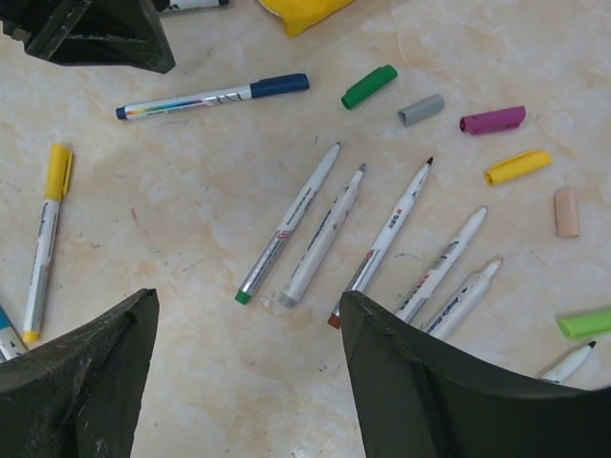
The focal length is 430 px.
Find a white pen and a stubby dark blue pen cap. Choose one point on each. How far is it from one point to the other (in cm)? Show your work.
White pen: at (335, 219), depth ≈ 28.8 cm
Stubby dark blue pen cap: at (294, 82), depth ≈ 30.4 cm
Offset across the image ≈ 10.1 cm
Depth offset = 30.4 − 28.8 = 1.6 cm
Distance = √(offset across the image² + depth offset²) = √(10.1² + 1.6²) = 10.2 cm
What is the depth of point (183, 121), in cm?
31.6
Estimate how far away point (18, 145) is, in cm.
32.2
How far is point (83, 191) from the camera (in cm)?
31.3
